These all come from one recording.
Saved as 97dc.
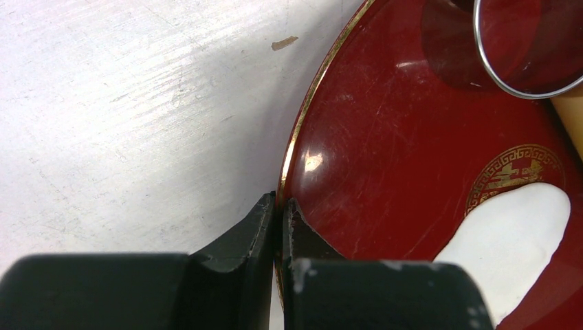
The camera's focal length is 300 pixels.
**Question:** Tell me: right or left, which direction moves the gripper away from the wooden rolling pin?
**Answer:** left

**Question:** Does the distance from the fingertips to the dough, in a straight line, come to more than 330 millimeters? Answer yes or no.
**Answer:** no

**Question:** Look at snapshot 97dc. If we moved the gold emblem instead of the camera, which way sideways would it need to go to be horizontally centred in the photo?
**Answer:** left

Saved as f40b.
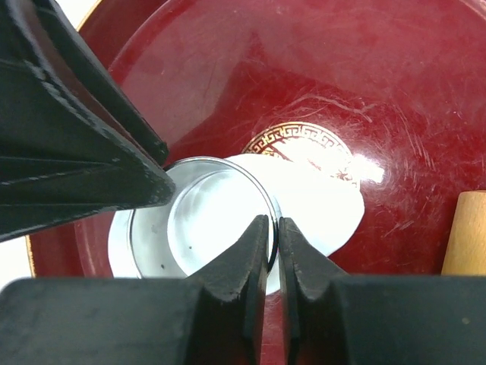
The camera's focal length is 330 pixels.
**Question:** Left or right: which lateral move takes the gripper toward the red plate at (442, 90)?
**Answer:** right

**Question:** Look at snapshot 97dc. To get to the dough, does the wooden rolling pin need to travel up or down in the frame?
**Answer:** down

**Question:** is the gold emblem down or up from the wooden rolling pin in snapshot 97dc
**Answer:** down

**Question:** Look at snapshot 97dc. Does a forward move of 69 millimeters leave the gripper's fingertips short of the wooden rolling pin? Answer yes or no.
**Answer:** no

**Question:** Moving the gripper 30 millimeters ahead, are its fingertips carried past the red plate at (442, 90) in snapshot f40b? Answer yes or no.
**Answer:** no

